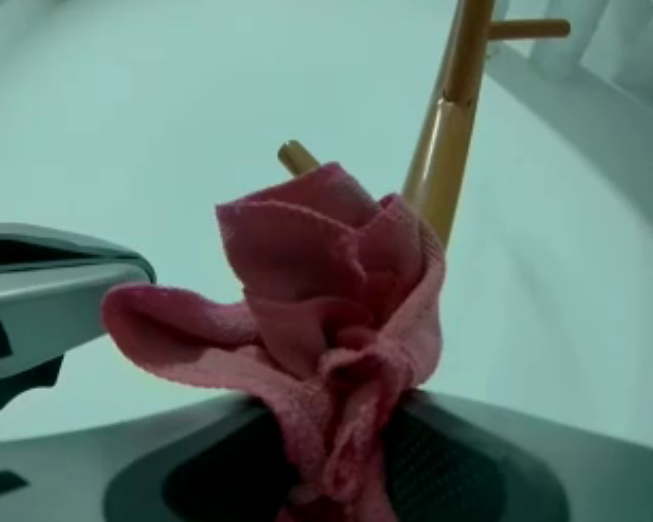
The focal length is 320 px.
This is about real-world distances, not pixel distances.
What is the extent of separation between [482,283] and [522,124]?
1.107 ft

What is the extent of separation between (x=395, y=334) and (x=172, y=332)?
7.1cm

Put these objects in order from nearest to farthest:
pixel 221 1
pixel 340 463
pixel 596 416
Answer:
pixel 340 463 < pixel 596 416 < pixel 221 1

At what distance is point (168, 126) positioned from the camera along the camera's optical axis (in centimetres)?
66.4

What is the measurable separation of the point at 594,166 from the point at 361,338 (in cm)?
64.8

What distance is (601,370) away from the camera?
1.253ft

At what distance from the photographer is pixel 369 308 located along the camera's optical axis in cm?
10.2

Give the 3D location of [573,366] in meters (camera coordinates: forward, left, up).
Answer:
(0.393, -0.362, -0.162)

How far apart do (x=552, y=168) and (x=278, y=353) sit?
604 mm

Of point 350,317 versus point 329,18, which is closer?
point 350,317

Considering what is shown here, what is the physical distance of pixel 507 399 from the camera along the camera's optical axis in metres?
0.397

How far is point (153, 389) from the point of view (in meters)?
0.463

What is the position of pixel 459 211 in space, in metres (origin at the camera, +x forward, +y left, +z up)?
(0.492, -0.216, 0.080)

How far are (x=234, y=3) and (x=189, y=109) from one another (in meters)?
0.487

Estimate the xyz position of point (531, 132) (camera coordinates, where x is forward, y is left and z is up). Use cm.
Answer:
(51.4, -39.0, 24.0)

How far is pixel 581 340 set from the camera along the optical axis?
40.1cm

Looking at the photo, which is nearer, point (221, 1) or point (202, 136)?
point (202, 136)

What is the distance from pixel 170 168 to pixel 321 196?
2.075 feet

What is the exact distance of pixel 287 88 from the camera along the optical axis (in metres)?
0.640

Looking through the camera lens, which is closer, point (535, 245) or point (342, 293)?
point (342, 293)

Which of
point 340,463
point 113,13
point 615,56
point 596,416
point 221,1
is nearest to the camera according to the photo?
point 340,463

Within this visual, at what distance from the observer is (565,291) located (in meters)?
0.425

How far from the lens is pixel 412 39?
634mm
